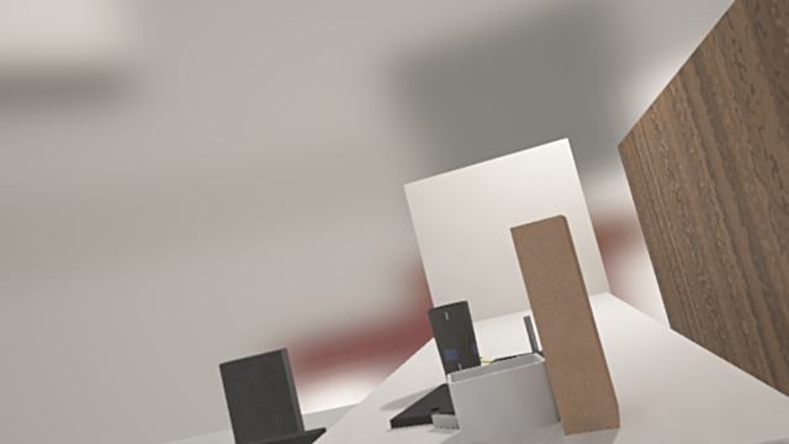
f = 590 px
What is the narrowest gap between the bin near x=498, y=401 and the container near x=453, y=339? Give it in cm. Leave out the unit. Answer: 29
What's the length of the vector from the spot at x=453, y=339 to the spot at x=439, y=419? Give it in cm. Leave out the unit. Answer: 27
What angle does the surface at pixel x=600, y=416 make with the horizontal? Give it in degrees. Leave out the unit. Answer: 90
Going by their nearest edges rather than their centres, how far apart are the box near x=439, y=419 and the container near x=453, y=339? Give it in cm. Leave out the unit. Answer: 25
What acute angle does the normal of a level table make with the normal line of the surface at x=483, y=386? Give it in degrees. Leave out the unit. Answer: 90
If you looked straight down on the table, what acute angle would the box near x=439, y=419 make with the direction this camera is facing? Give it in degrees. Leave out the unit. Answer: 35
